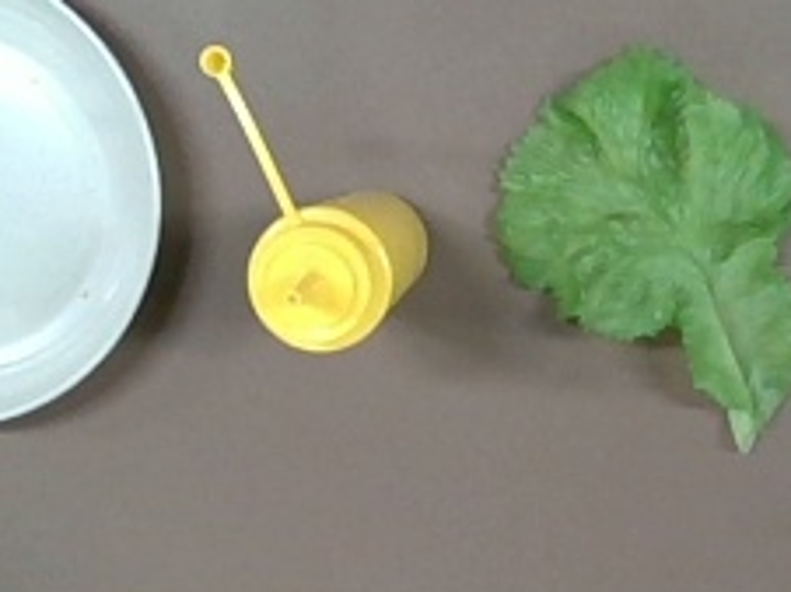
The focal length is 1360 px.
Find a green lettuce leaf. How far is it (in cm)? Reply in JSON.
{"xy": [652, 194], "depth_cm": 55.9}
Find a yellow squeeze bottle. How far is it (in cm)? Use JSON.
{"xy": [334, 264], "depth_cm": 43.2}
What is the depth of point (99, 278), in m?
0.578
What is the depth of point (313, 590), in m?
0.608
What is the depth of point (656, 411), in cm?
58.7
